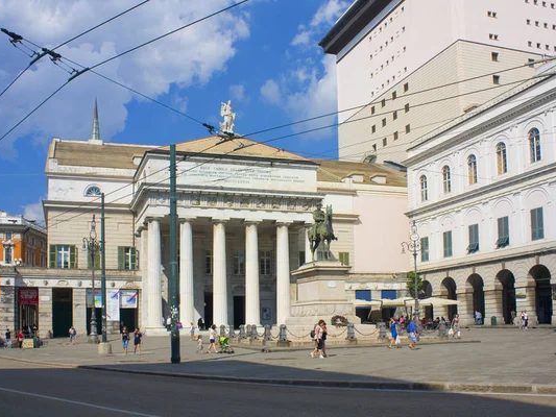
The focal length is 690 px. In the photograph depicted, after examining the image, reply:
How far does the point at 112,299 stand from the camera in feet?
205

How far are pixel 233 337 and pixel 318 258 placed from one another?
10179mm

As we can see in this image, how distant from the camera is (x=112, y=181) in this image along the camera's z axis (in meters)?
69.0

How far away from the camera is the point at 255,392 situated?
57.8ft

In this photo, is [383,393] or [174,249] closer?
[383,393]

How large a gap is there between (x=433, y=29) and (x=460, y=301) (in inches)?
1356

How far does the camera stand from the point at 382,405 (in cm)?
1422

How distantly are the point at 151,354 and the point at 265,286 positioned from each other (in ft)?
106

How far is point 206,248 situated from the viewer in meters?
67.2

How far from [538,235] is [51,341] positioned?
1544 inches

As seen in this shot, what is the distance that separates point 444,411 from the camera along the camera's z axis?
1303cm

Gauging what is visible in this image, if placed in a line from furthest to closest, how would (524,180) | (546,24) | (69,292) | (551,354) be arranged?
(546,24) → (69,292) → (524,180) → (551,354)

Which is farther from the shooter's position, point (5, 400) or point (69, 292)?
point (69, 292)

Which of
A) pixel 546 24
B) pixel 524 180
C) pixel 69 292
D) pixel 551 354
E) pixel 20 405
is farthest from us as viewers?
pixel 546 24

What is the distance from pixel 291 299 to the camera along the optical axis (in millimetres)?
67365

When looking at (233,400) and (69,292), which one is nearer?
(233,400)

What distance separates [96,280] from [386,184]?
33074 mm

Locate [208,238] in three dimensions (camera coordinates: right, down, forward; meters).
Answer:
(-6.81, 2.90, 67.07)

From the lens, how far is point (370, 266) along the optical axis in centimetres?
7309

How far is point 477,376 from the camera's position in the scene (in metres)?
18.5

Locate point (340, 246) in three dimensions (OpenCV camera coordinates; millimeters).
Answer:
(6549, 3985, 71876)

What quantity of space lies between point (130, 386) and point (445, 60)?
65023 mm

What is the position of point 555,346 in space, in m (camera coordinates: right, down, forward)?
(12.06, 6.01, 29.76)
